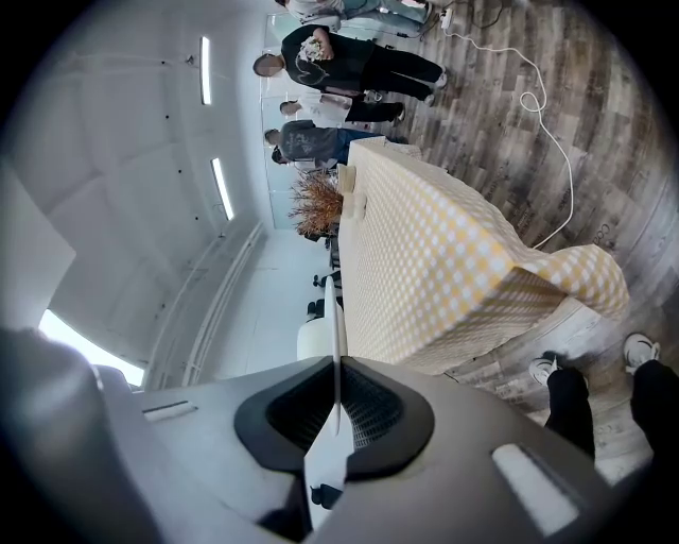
Distance from camera to the point at column 291, row 316 minus distance to the point at column 382, row 192: what is it? Roughly is fine.
My estimate is 2.5 meters.
distance from camera to the point at column 402, row 138? Roughly is fine.
I'd say 1.6 meters.
How far off is the point at column 469, row 366 from whoever took this picture? Roughly is fine.
The point at column 469, row 366 sits about 0.7 meters away.
Which is nearer to the camera, would you say: the table at column 447, row 277 or the point at column 250, row 244?
The table at column 447, row 277 sits closer.
From where this photo was taken, how far away is the point at column 239, row 192? Roughly is fine.
Roughly 3.4 meters from the viewpoint.
